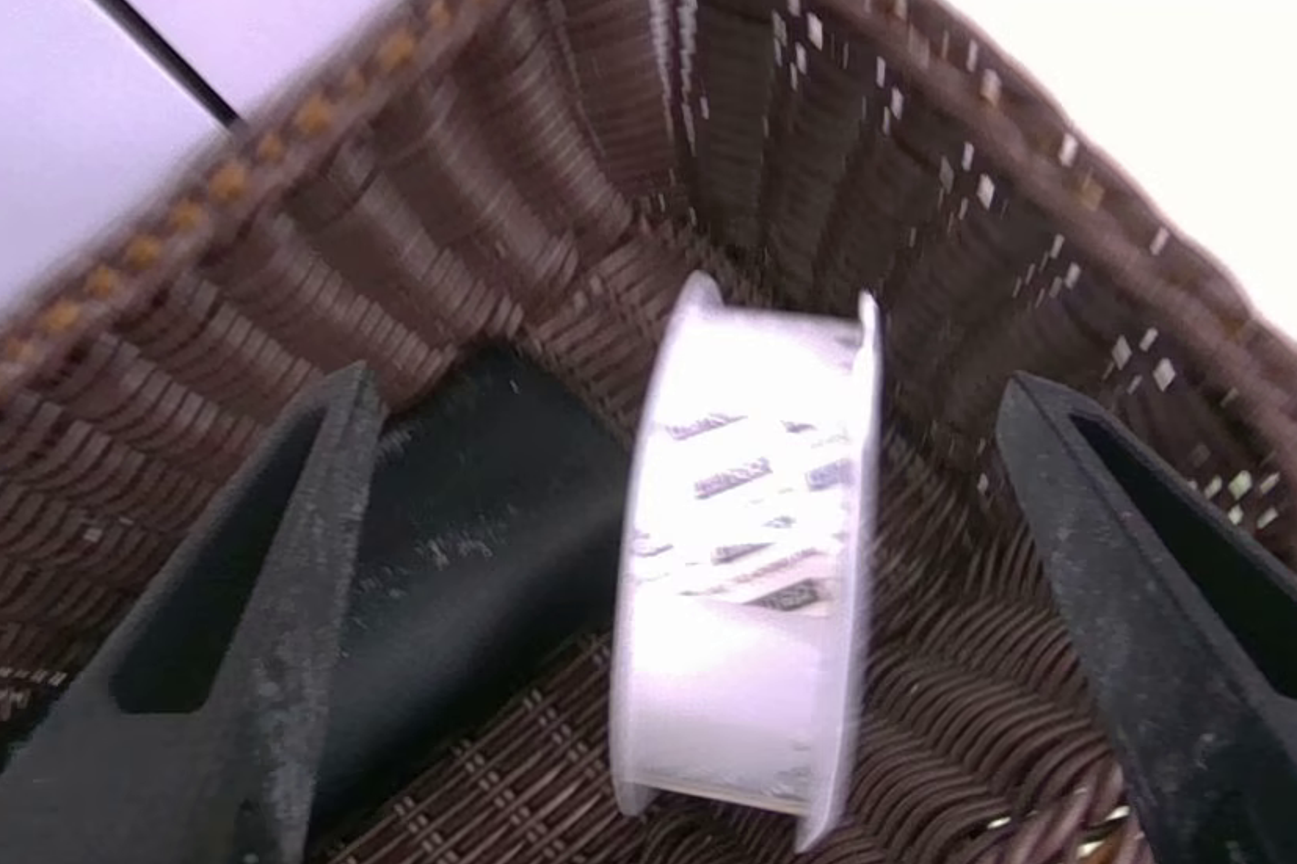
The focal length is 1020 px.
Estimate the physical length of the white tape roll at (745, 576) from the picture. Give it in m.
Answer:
0.087 metres
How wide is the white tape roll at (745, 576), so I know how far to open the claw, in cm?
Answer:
4.0 centimetres
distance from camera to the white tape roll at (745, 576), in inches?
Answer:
6.4 inches
